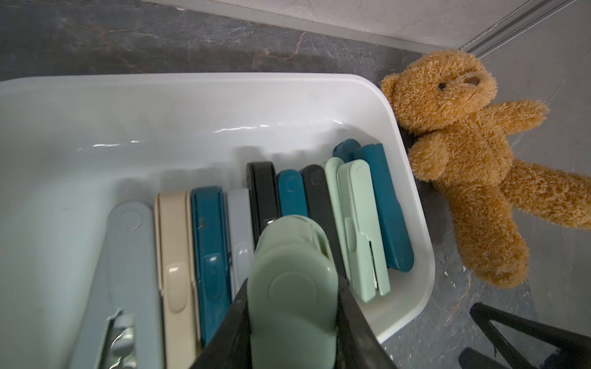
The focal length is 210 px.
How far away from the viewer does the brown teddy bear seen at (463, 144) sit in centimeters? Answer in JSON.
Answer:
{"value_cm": 29}
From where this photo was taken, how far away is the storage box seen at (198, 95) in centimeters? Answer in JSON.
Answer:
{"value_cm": 18}
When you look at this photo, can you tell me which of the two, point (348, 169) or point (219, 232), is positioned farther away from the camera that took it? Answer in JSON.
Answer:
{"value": "point (348, 169)"}
